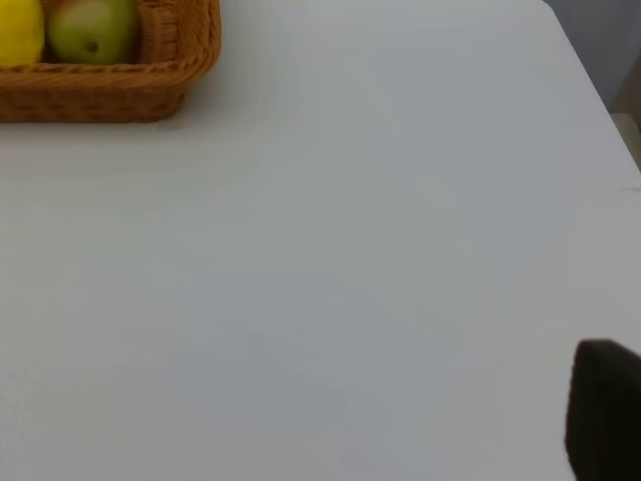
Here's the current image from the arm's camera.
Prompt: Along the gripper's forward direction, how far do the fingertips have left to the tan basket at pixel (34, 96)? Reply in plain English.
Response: The approach depth from the fingertips to the tan basket at pixel (34, 96) is about 41 centimetres.

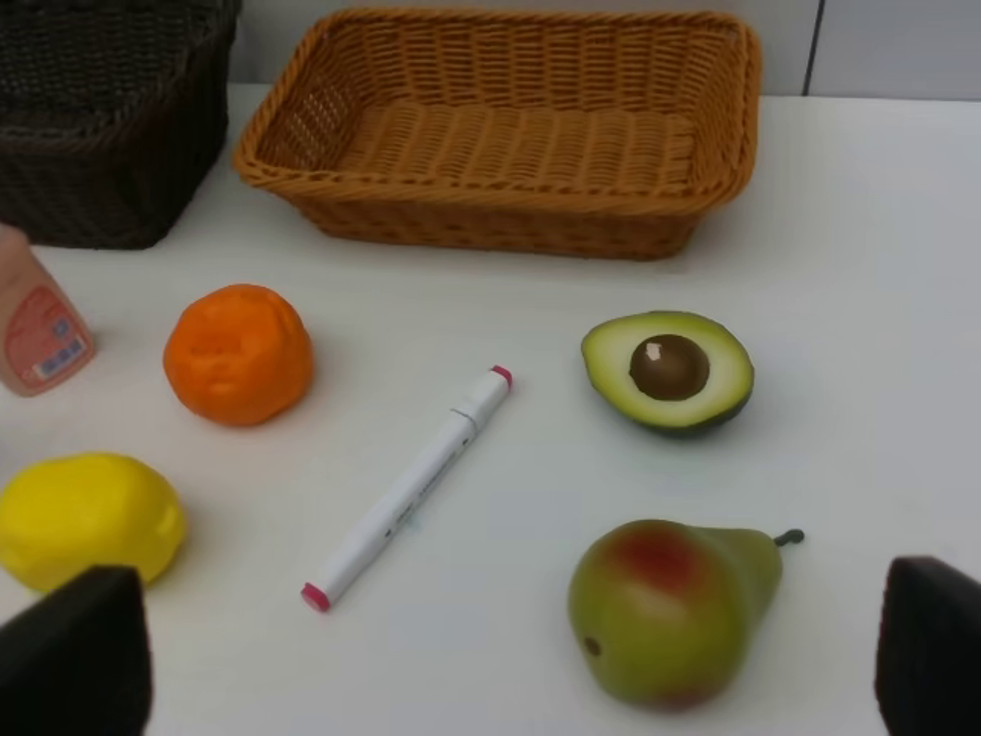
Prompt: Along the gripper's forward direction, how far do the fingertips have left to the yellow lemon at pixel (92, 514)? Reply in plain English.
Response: The approach depth from the fingertips to the yellow lemon at pixel (92, 514) is about 24 centimetres.

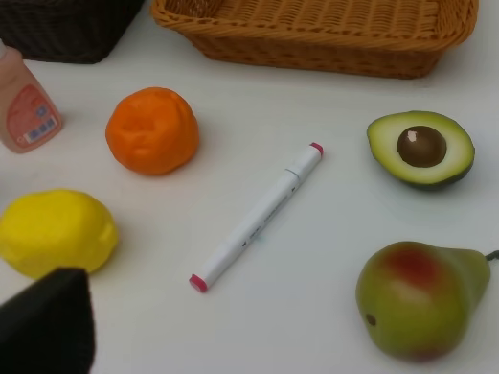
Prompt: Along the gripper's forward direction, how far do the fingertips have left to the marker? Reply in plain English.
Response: The approach depth from the fingertips to the marker is about 29 centimetres.

